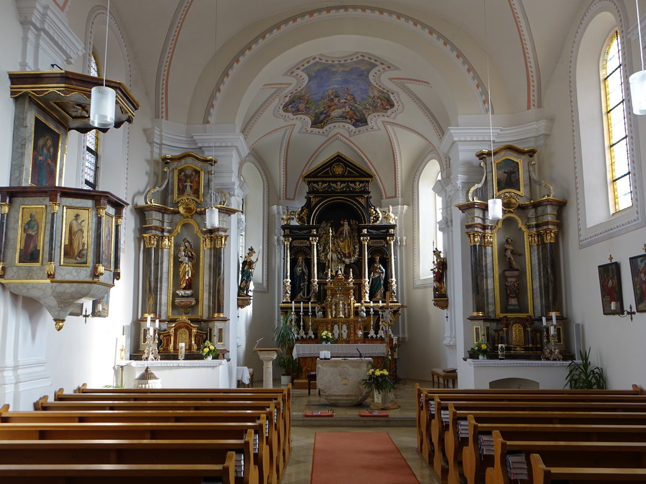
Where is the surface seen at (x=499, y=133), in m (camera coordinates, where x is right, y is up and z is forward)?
(3.49, 2.14, 11.84)

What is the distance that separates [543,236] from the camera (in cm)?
1094

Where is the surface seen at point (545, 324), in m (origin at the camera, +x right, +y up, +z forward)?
(3.87, -1.43, 10.42)

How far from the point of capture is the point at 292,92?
15.3m

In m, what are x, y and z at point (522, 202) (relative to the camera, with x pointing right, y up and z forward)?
(3.75, 0.74, 11.26)

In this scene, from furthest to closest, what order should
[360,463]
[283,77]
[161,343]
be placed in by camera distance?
[283,77] → [161,343] → [360,463]

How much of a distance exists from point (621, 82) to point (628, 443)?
720 cm

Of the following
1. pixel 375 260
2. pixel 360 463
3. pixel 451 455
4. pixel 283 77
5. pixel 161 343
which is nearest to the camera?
pixel 451 455

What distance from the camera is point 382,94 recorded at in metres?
15.7

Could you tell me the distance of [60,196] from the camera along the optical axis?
611 centimetres

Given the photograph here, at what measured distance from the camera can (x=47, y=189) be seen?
19.9 feet

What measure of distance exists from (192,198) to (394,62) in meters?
5.43

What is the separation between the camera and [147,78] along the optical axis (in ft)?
38.5

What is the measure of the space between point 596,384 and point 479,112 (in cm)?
559

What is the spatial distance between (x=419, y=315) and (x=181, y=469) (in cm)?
1516

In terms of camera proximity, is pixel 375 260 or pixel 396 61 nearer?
pixel 396 61

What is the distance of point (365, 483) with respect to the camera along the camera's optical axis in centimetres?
621

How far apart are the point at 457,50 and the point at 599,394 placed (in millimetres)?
7382

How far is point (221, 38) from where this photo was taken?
39.3 feet

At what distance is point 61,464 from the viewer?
12.0 feet

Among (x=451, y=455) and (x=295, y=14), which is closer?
(x=451, y=455)

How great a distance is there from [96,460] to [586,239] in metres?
8.59
